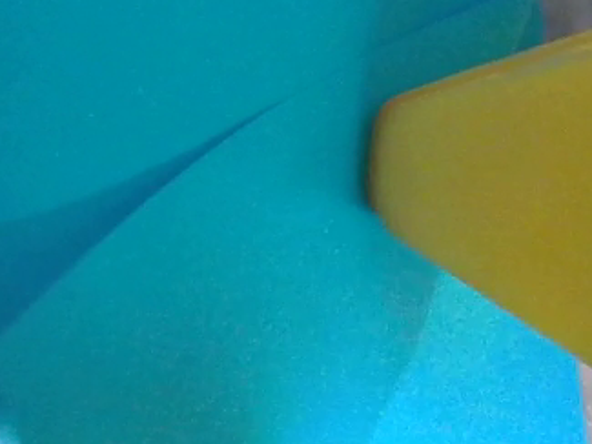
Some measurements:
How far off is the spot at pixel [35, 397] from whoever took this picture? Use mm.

Around 67 mm.

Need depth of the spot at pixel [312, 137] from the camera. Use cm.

8.6 cm.

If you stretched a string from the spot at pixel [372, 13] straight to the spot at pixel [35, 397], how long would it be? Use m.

Close to 0.059 m.

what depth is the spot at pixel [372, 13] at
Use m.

Roughly 0.090 m.

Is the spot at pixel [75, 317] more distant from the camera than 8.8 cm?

no

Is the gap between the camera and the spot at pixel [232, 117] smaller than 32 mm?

no

